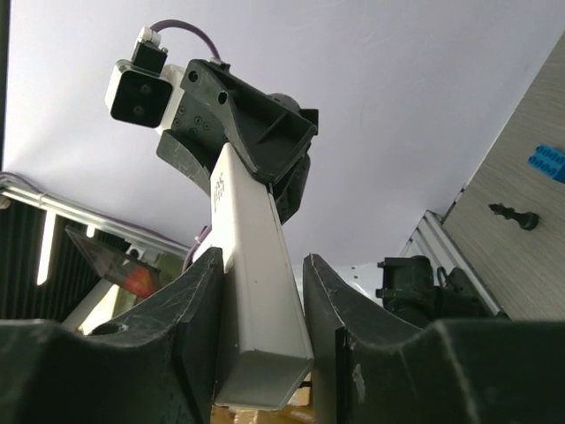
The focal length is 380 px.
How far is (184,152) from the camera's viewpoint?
0.915 ft

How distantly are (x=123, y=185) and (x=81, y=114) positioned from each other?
0.168m

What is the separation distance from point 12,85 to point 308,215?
2.210ft

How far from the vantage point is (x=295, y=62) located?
72.9 cm

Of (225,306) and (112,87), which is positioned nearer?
(225,306)

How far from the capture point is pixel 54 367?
37 mm

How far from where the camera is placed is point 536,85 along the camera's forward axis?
619 millimetres

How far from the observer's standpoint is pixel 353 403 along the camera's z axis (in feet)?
0.219

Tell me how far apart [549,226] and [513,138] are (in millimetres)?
201

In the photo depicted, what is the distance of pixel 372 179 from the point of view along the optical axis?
2.673 ft

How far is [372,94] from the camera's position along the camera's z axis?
744 millimetres

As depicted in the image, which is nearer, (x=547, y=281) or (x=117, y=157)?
(x=547, y=281)

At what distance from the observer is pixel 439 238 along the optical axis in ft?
2.441

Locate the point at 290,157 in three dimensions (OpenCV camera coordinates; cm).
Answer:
(0.4, -3.4, 23.7)

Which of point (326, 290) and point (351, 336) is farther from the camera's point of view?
point (326, 290)

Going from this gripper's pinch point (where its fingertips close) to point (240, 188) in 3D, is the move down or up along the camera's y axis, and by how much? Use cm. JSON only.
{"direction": "up", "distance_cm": 2.9}

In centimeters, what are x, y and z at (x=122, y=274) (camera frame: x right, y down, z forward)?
(-35.2, 13.6, 82.5)

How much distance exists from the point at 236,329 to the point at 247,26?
2.321 ft

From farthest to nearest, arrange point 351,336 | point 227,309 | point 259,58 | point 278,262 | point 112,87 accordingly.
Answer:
1. point 259,58
2. point 112,87
3. point 278,262
4. point 227,309
5. point 351,336

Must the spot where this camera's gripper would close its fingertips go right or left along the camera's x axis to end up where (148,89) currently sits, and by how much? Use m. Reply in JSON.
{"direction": "left", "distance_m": 0.098}

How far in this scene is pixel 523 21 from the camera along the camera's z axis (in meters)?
0.679

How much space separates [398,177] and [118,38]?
621 mm

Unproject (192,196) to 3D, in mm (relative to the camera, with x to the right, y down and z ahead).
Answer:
(-196, -34, 830)

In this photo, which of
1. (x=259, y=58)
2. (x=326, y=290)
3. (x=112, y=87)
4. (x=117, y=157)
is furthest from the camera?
(x=117, y=157)

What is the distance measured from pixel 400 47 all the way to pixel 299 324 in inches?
28.02

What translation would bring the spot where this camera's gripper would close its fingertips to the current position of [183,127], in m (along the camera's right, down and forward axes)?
(-0.070, -0.083, 0.144)

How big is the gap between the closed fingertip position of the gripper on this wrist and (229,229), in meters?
0.022
